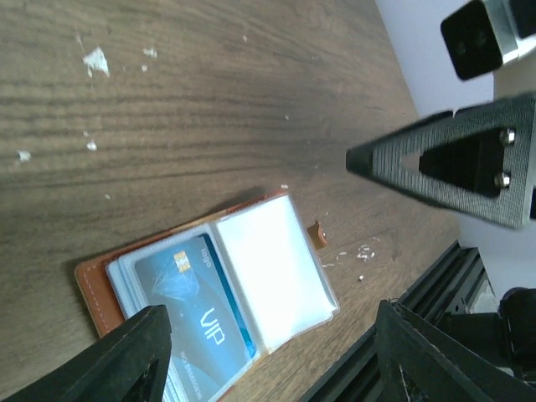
Sideways, where's the blue credit card at (181, 276) compared to the fingertips?
Left: 5.2 centimetres
How far ahead of the fingertips is the blue credit card at (181, 276), measured along the gripper's pointing direction?
~8.1 centimetres
